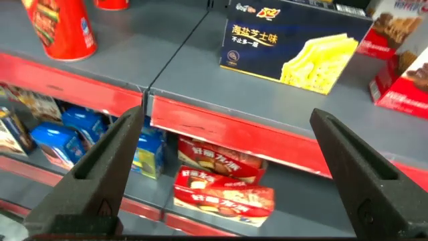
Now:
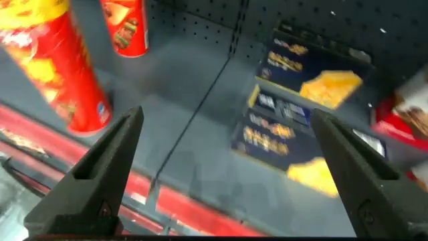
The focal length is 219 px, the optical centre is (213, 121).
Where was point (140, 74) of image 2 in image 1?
[123, 22]
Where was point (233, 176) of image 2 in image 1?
[226, 87]
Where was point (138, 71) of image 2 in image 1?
[121, 20]
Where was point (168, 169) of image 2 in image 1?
[159, 83]
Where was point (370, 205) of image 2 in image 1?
on the gripper
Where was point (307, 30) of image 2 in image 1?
out of view
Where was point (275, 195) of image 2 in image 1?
[270, 100]
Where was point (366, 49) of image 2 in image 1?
out of view
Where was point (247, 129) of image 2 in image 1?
[234, 29]
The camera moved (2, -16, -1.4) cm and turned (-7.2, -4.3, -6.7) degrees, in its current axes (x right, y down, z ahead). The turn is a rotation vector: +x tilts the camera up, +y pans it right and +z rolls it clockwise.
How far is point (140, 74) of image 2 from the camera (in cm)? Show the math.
Match in image 1: (123, 22)
Lens distortion: small
Without the rotation = (123, 22) rotated by (7.2, 4.3, 6.7) degrees = (150, -20)
Parallax in y = -20 − 74 = -94 px
Pixels from centre = -20 − 121 = -141 px
Depth = (focal length × move down − pixels from centre × move ahead) ÷ parallax = (219 × (-16) − (-141) × (-1.4)) ÷ (-94) = (-3504 − 197.4) ÷ (-94) = -3701.4 ÷ (-94) = 39.4 cm
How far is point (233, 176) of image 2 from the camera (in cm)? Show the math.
Match in image 1: (226, 87)
Lens distortion: small
Without the rotation = (226, 87) rotated by (7.2, 4.3, 6.7) degrees = (249, 61)
Parallax in y = 61 − 176 = -115 px
Pixels from centre = 61 − 121 = -60 px
Depth = (focal length × move down − pixels from centre × move ahead) ÷ parallax = (219 × (-16) − (-60) × (-1.4)) ÷ (-115) = (-3504 − 84) ÷ (-115) = -3588 ÷ (-115) = 31.2 cm
